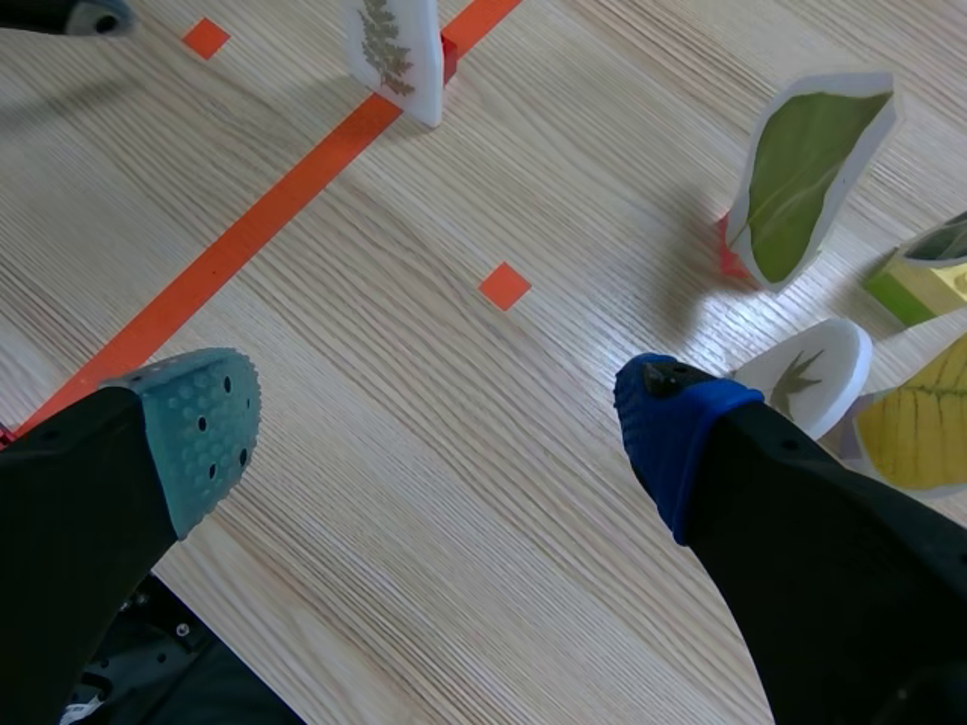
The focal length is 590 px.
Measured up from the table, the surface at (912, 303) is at 0.8 in.
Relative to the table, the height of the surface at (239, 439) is 6.7 in.
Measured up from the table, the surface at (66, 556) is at 8.3 in.
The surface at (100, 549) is 8.0 in above the table.
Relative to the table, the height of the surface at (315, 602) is 0.0 in.
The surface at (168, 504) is 7.4 in above the table.
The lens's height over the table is 11.6 in.
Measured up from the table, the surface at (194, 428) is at 7.4 in.
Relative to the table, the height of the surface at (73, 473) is 8.4 in.
